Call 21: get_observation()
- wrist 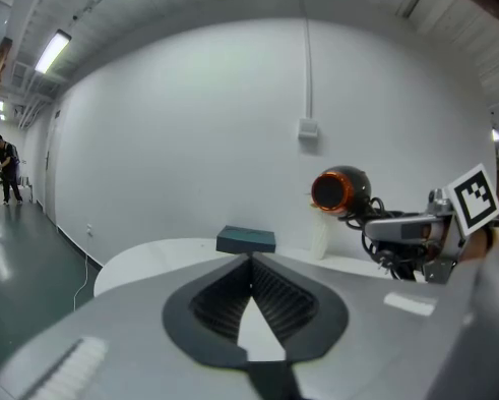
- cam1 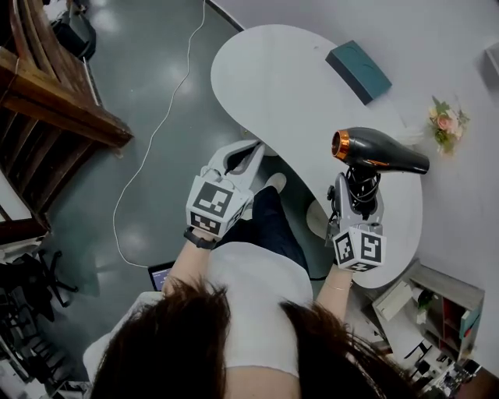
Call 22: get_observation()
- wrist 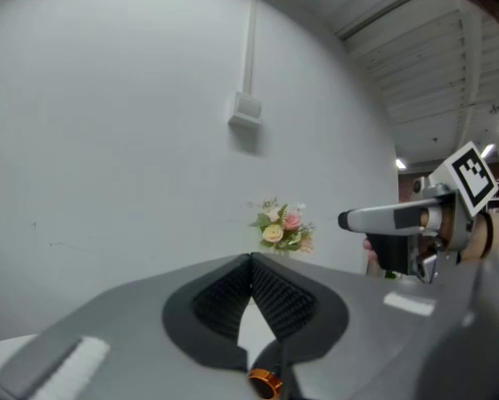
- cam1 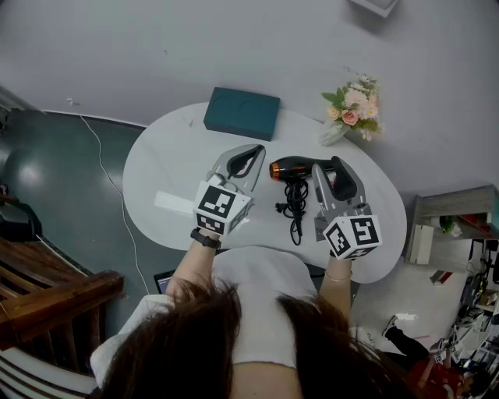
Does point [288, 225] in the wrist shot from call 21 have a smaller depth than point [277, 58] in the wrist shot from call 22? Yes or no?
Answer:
no
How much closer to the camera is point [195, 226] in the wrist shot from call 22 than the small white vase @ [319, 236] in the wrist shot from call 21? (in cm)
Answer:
23.7 centimetres
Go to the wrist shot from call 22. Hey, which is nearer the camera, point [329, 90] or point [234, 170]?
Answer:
point [234, 170]
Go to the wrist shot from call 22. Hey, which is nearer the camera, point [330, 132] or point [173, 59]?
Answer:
point [173, 59]
